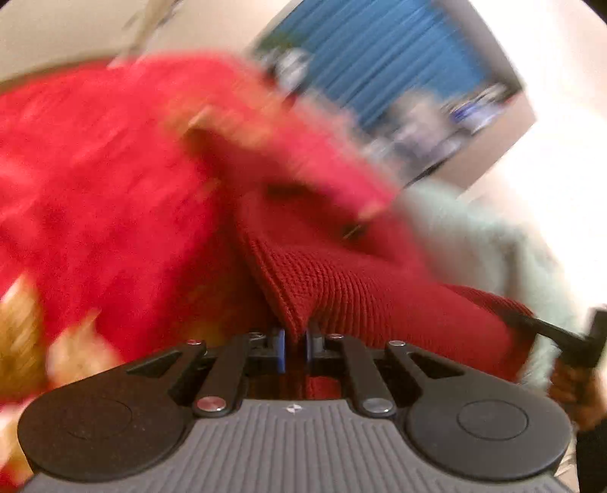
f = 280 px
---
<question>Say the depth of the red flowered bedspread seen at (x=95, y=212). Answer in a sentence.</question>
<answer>The depth is 0.22 metres.</answer>
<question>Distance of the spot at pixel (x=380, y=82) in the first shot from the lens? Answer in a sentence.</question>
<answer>That's 2.34 metres.</answer>
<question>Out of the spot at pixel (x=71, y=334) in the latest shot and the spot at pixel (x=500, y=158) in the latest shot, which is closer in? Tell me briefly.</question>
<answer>Closer: the spot at pixel (x=71, y=334) in the latest shot</answer>
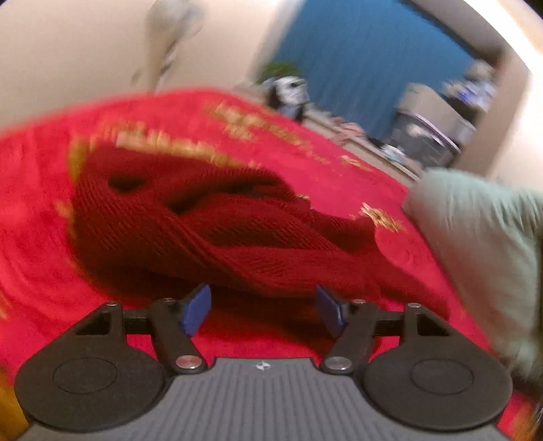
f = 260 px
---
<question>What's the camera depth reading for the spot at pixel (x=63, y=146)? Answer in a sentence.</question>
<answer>It's 0.36 metres away.</answer>
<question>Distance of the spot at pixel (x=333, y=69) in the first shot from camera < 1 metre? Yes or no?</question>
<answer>No.</answer>
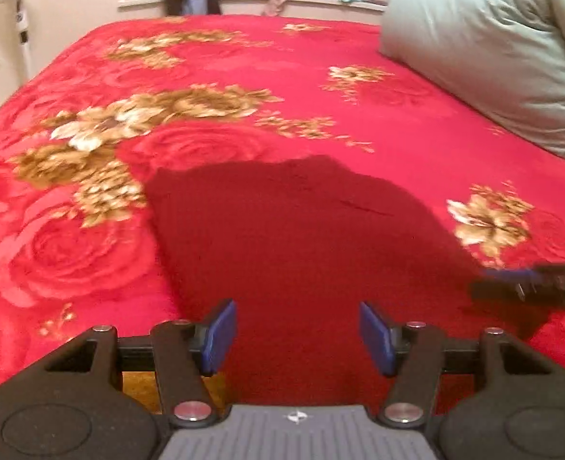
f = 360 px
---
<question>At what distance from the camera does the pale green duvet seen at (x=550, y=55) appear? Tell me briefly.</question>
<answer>Close to 0.63 metres.</answer>
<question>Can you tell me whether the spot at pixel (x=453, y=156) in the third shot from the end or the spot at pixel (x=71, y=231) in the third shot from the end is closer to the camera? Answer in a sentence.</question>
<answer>It's the spot at pixel (x=71, y=231) in the third shot from the end.</answer>
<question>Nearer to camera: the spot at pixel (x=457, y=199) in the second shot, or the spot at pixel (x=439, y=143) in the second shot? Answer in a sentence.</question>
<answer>The spot at pixel (x=457, y=199) in the second shot is closest.</answer>
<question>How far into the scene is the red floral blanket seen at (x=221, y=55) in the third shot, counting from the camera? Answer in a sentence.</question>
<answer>It's 0.95 metres away.</answer>
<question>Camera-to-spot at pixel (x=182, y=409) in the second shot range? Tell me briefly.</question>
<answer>Close to 0.04 metres.</answer>
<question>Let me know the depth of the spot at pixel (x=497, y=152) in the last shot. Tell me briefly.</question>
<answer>Roughly 0.69 metres from the viewpoint.</answer>
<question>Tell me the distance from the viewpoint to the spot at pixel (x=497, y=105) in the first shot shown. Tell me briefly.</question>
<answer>Close to 2.12 metres.</answer>
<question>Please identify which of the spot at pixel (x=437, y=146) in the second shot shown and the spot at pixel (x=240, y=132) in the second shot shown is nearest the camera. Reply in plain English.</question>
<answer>The spot at pixel (x=240, y=132) in the second shot shown, I think.</answer>
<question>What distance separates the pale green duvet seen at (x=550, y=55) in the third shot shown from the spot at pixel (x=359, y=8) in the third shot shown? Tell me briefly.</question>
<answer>Roughly 1.61 metres in a straight line.</answer>
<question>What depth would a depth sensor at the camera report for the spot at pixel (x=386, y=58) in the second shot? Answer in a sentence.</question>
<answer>It's about 2.03 metres away.</answer>
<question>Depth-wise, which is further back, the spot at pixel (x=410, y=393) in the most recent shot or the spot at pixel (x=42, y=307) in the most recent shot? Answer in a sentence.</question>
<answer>I think the spot at pixel (x=42, y=307) in the most recent shot.</answer>
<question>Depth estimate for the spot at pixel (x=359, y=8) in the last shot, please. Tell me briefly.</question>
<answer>Roughly 1.91 metres.</answer>
